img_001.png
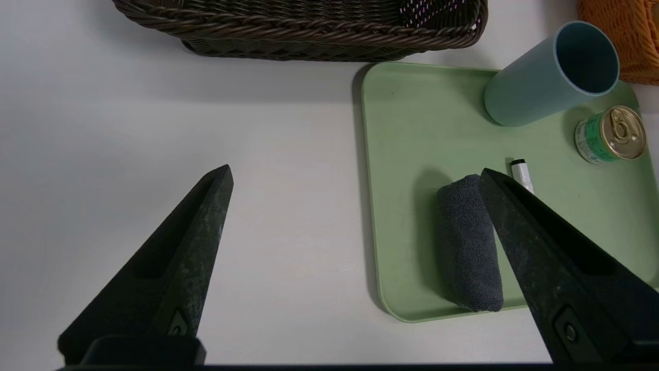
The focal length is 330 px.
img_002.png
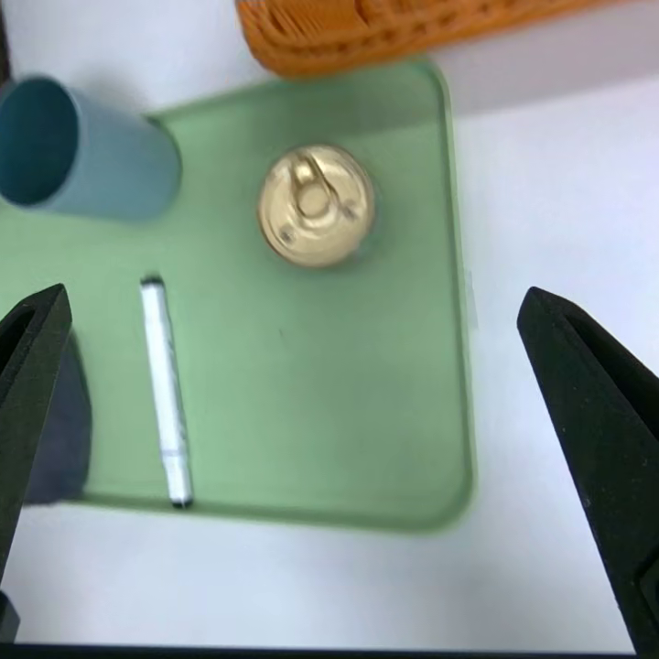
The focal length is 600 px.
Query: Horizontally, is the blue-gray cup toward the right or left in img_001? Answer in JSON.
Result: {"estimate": "right"}
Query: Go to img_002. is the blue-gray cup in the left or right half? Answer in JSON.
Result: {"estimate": "left"}
